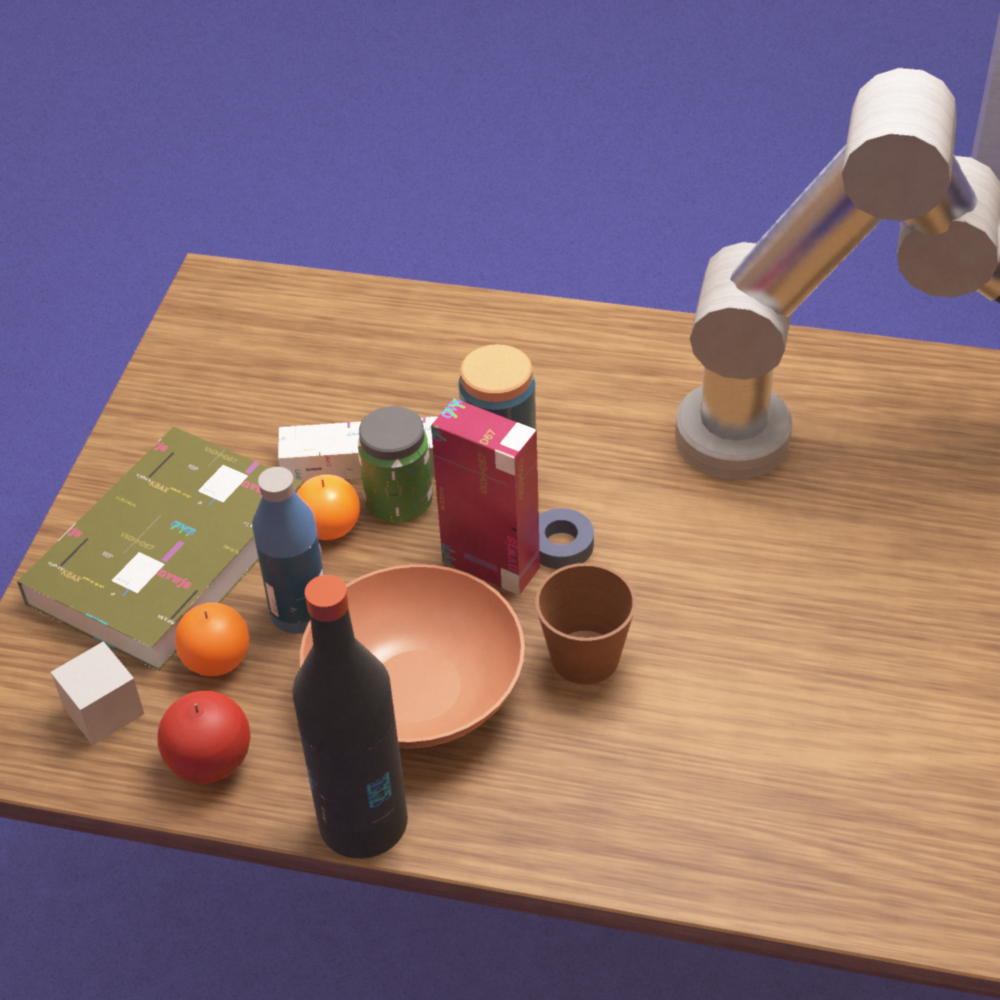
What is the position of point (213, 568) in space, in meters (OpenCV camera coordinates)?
(-0.268, 0.064, 1.633)

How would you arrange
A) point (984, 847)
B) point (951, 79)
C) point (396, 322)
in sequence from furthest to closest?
point (951, 79), point (396, 322), point (984, 847)

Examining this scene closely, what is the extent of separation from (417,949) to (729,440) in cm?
75.1

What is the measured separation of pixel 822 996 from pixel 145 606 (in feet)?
3.052

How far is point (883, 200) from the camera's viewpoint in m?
1.465

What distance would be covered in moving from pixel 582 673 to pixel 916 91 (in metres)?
0.574

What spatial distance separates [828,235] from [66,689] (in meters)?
0.772

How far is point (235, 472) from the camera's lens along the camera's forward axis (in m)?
1.718

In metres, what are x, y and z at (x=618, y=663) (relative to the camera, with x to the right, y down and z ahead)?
(0.107, 0.148, 1.578)

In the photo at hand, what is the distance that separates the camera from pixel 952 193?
1.504 m

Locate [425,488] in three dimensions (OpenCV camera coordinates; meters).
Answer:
(-0.072, -0.011, 1.694)

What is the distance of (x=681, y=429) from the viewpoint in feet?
5.712

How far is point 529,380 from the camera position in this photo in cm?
163.1

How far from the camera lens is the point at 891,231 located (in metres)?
2.949

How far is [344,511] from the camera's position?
1665 millimetres

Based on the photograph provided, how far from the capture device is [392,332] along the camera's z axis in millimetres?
1905

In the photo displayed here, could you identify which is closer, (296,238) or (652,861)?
(652,861)

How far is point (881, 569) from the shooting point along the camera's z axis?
165.1cm

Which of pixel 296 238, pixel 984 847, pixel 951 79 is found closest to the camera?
pixel 984 847

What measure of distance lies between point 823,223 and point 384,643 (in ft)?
1.782

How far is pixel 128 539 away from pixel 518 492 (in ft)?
1.280

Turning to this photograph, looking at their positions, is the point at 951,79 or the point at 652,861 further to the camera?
the point at 951,79
